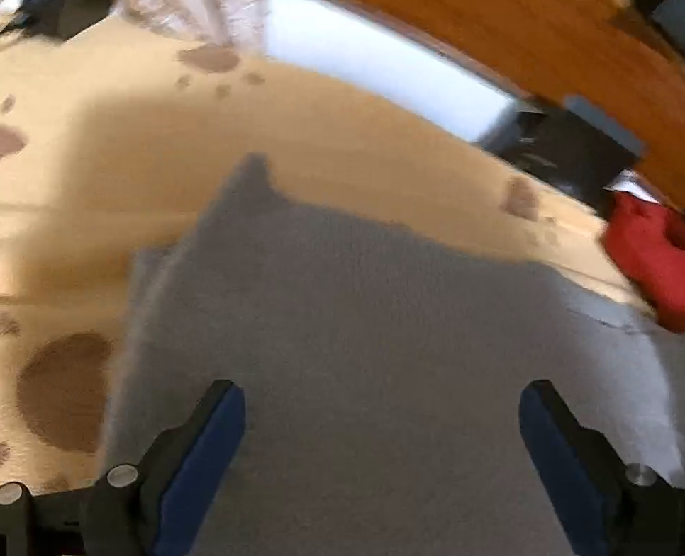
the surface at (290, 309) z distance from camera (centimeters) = 15.4
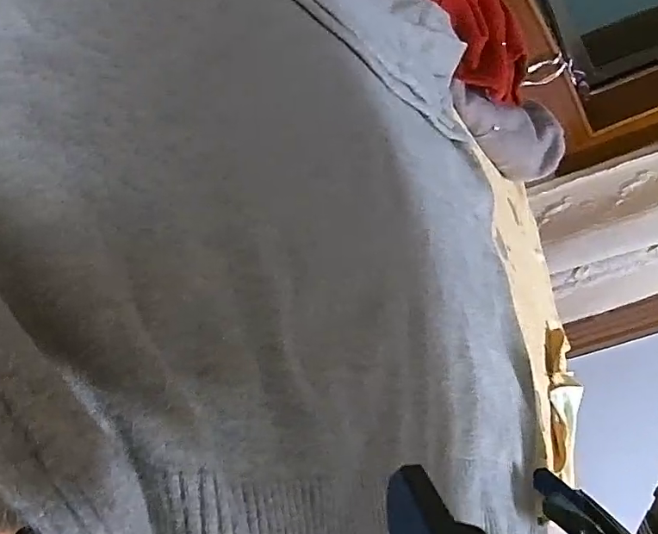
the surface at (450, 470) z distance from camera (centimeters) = 26.8
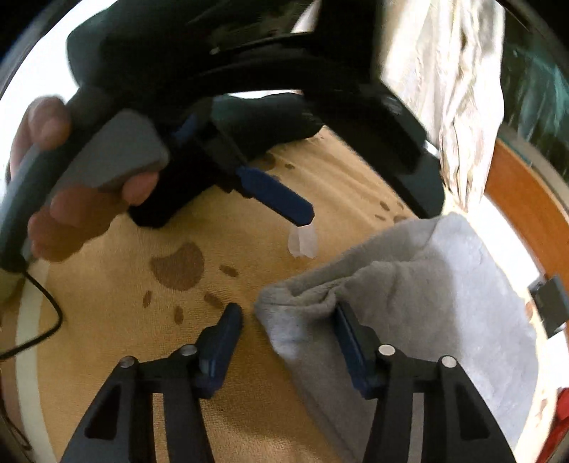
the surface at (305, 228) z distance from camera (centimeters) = 17.6
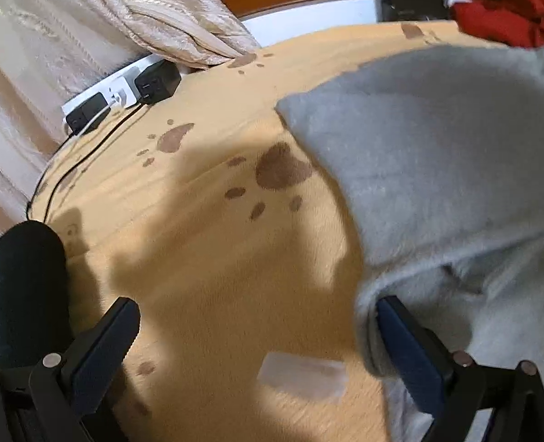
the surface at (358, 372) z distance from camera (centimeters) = 10.8
